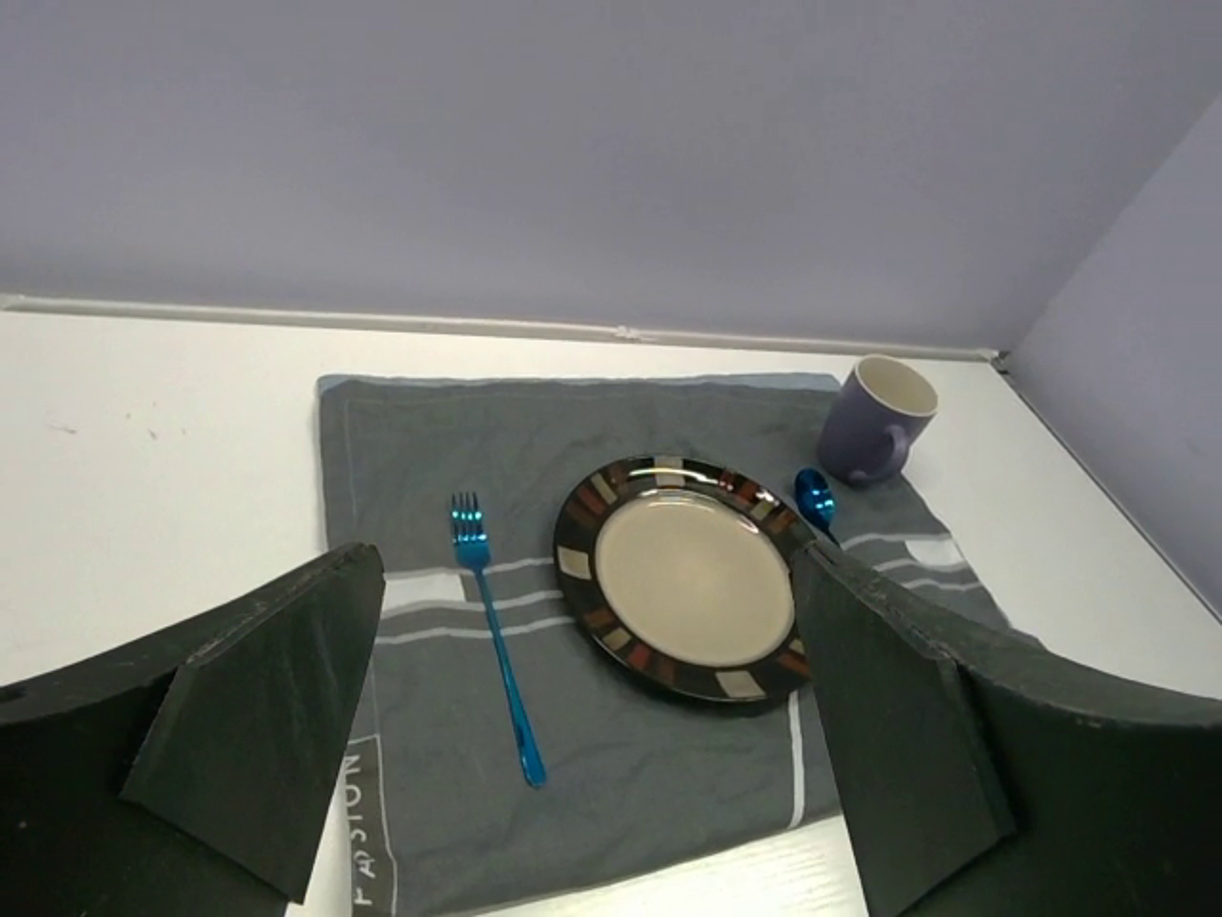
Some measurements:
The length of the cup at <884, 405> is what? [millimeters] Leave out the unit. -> 118
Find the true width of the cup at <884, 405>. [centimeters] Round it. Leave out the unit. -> 8
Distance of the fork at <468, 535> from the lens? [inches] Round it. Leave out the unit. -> 21
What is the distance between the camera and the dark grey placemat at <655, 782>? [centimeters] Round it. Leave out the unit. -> 45
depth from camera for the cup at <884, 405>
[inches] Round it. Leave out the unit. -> 25
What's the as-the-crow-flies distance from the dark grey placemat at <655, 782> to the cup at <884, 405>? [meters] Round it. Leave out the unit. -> 0.36
